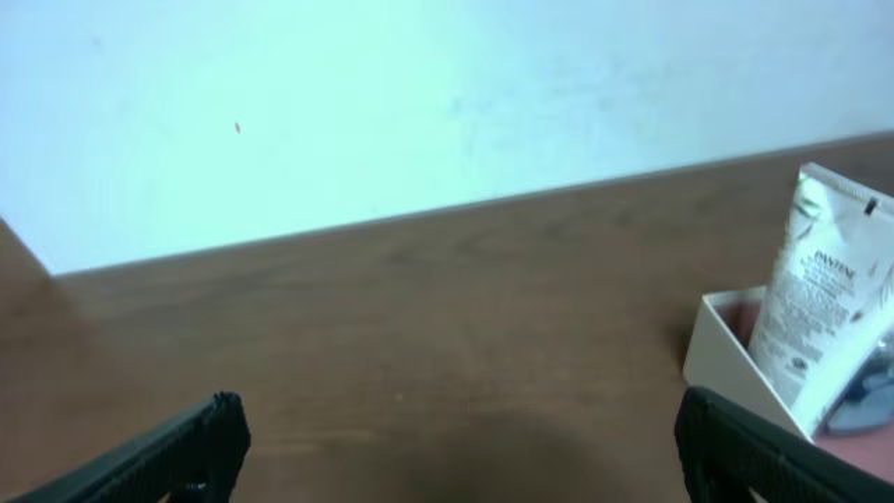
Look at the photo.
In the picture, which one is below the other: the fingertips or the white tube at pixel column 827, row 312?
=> The fingertips
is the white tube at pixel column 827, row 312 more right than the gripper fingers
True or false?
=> True
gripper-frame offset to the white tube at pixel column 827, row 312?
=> 19.8 cm right, 6.0 cm down and 12.7 cm forward
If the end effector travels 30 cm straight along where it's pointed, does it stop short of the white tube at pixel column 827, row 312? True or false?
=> False
